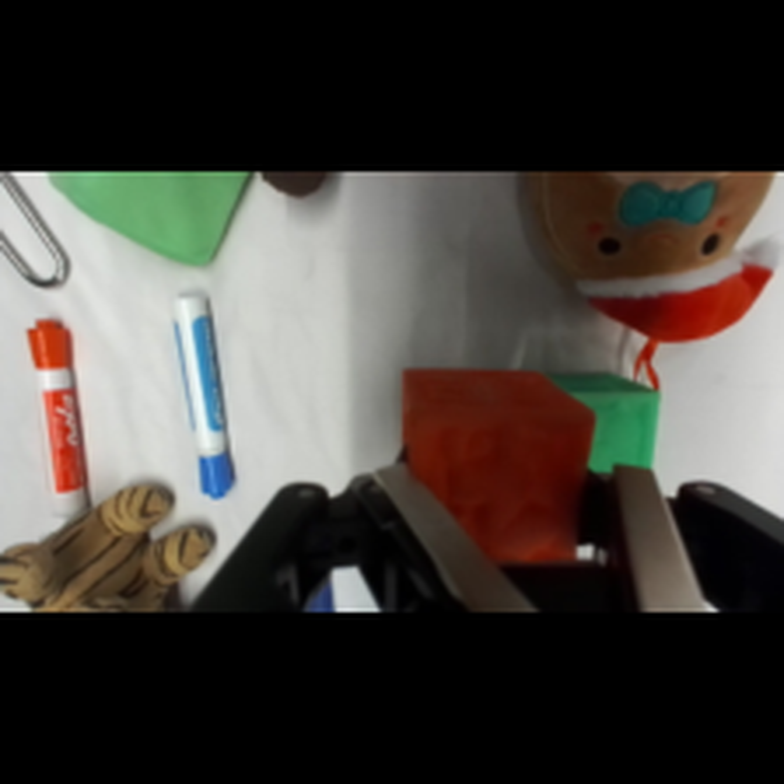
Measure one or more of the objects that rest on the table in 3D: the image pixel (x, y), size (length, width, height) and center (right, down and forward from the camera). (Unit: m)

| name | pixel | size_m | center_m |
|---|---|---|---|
| blue marker | [194, 320] | [0.122, 0.019, 0.016] | [-0.112, 0.003, 0.260] |
| blue object | [218, 477] | [0.025, 0.017, 0.015] | [-0.110, 0.053, 0.270] |

